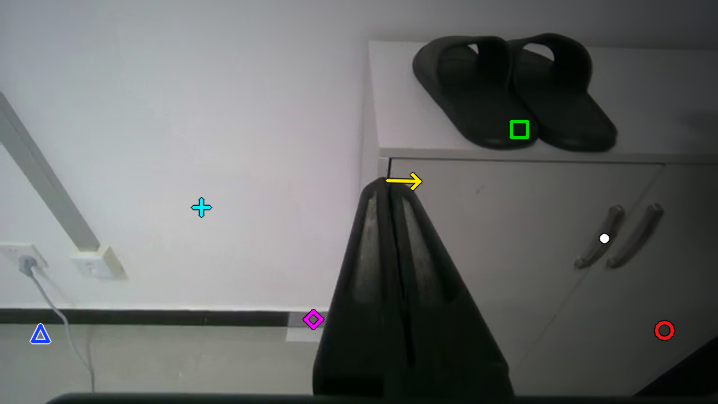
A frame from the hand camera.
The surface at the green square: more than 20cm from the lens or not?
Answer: yes
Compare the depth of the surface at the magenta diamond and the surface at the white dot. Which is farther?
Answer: the surface at the magenta diamond
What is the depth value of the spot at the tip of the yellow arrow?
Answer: 35.0cm
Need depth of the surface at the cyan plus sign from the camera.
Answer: 77.0cm
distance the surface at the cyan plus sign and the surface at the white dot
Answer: 70.9cm
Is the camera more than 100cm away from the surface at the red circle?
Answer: no
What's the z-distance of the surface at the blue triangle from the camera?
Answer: 100.5cm
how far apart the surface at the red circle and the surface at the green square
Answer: 50.6cm
